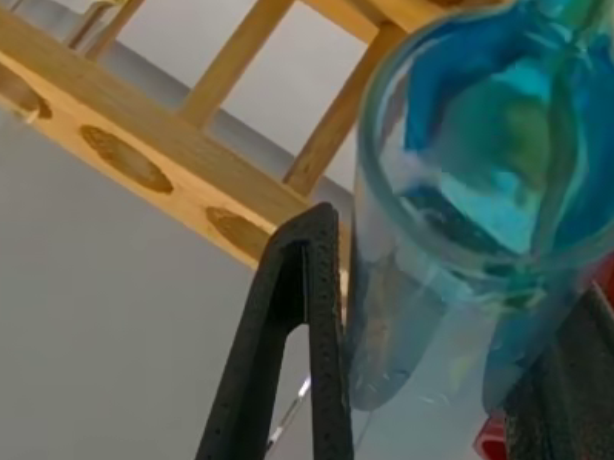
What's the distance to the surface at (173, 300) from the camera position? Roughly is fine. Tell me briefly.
Roughly 409 millimeters.
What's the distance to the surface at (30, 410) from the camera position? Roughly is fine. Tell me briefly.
Roughly 392 millimeters.
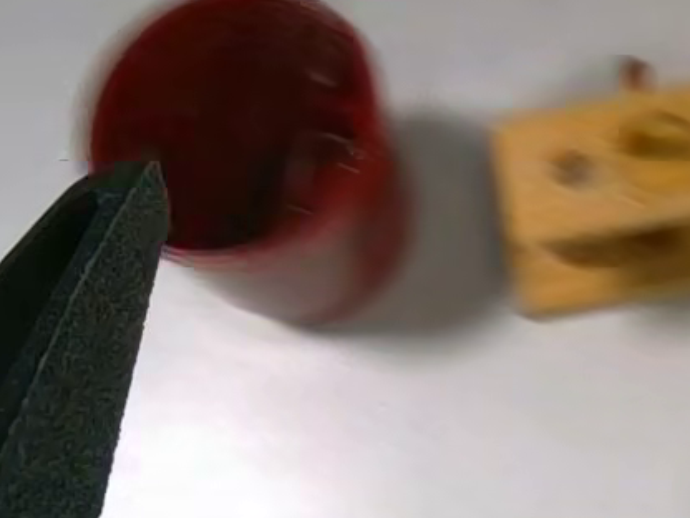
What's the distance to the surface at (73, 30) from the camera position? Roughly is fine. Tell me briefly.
Roughly 422 millimeters.
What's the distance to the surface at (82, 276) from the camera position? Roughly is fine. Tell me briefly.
Roughly 99 millimeters.
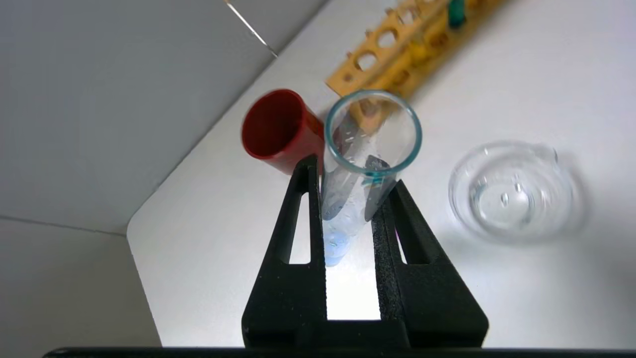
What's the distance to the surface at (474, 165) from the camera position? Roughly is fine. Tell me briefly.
Roughly 321 millimeters.
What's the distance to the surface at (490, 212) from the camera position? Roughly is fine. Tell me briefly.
Roughly 302 millimeters.
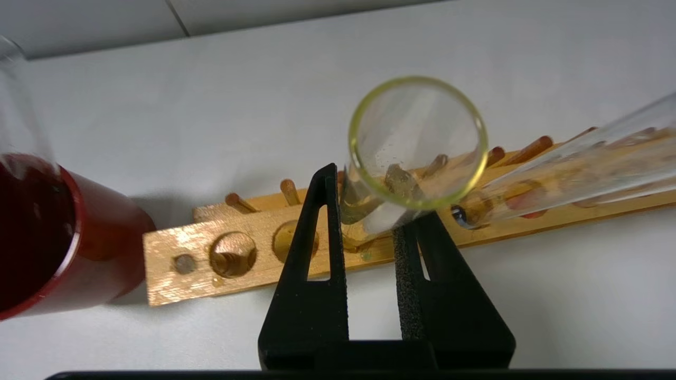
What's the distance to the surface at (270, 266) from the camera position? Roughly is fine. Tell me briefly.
Roughly 160 millimeters.
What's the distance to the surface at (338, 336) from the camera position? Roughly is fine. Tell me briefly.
Roughly 71 millimeters.
